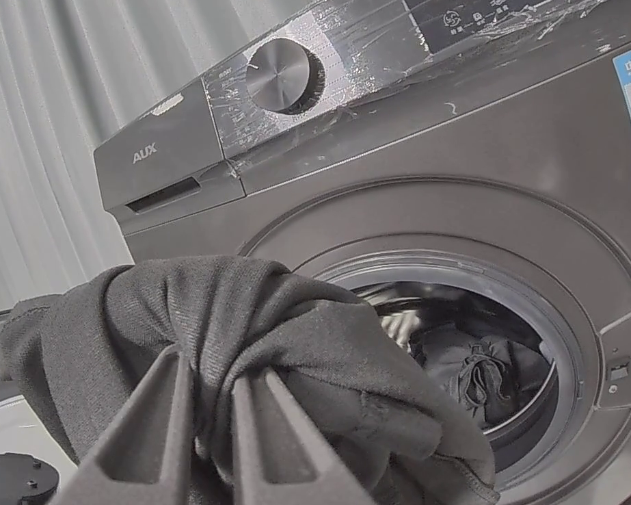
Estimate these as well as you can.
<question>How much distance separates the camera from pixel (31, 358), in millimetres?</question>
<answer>The camera depth at pixel (31, 358) is 93 mm.</answer>
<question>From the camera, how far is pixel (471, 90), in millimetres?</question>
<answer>Pixel (471, 90) sits 229 mm from the camera.</answer>
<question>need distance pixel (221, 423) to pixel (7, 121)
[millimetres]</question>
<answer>A string stretched from pixel (221, 423) to pixel (7, 121) would measure 1834 mm.</answer>
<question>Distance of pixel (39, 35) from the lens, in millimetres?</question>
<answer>Pixel (39, 35) has a depth from the camera of 891 mm.</answer>
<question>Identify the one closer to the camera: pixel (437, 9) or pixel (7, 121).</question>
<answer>Between pixel (437, 9) and pixel (7, 121), the one more in the foreground is pixel (437, 9).</answer>
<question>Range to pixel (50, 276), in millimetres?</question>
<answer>From where the picture was taken, pixel (50, 276) is about 1420 mm away.</answer>
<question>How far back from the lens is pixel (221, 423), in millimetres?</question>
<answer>From the viewpoint of this photo, pixel (221, 423) is 80 mm away.</answer>
